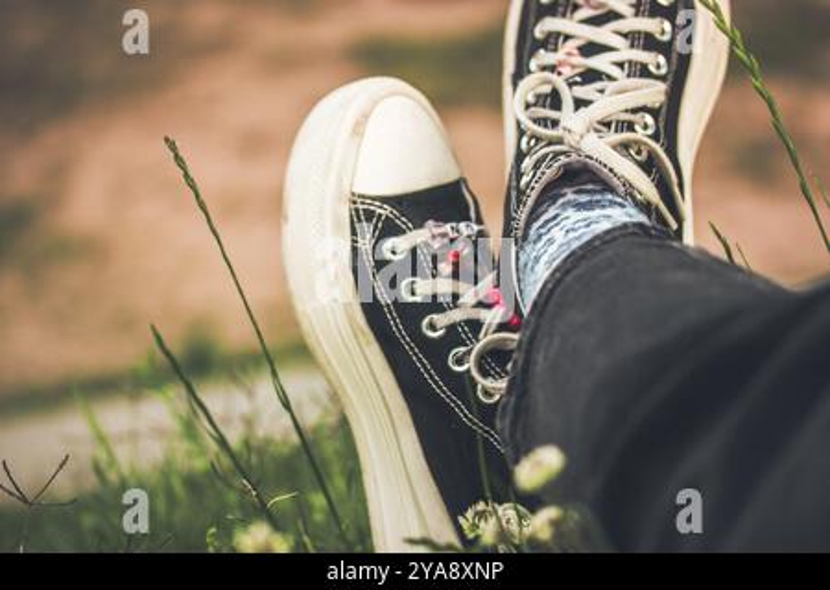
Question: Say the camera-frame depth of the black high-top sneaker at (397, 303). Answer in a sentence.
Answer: The black high-top sneaker at (397, 303) is at a depth of 933 millimeters.

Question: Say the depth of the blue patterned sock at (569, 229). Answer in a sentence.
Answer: The blue patterned sock at (569, 229) is at a depth of 833 millimeters.

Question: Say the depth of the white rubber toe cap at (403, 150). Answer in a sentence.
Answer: The white rubber toe cap at (403, 150) is at a depth of 976 millimeters.

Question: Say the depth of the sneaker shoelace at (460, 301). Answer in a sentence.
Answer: The sneaker shoelace at (460, 301) is at a depth of 931 millimeters.

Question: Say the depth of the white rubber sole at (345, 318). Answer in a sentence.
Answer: The white rubber sole at (345, 318) is at a depth of 923 millimeters.

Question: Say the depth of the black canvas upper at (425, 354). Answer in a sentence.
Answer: The black canvas upper at (425, 354) is at a depth of 920 millimeters.

